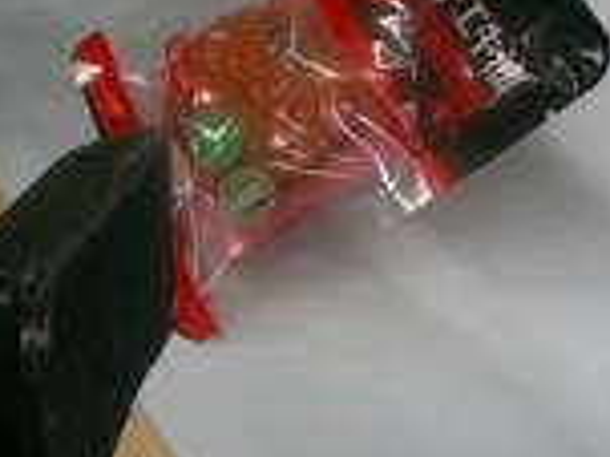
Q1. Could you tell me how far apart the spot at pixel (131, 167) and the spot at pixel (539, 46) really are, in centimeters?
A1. 17.0

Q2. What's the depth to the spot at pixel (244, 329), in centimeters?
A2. 28.4

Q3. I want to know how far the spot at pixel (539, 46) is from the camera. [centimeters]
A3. 23.2

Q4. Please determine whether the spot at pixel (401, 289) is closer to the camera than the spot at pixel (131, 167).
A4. no

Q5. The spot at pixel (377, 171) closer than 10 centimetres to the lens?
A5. no

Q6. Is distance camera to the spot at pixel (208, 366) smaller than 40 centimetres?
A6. yes

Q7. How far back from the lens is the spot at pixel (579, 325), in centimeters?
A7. 27.5

